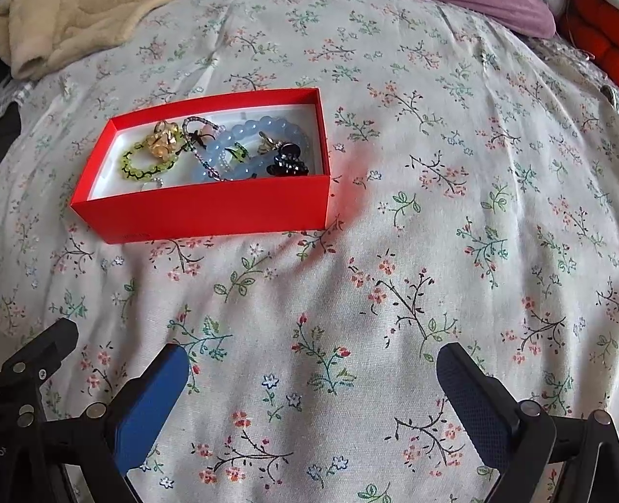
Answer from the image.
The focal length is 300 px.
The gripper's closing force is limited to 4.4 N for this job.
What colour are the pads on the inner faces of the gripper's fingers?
Dark blue
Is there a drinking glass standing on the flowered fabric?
No, there is no drinking glass on the flowered fabric.
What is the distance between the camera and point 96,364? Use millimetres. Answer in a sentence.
The camera is separated from point 96,364 by 166 mm.
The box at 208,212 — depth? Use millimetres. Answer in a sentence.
In this image, the depth of the box at 208,212 is roughly 186 mm.
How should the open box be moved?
Keep it level and grip gently
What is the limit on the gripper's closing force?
The closing force is limited to 4.4 N.
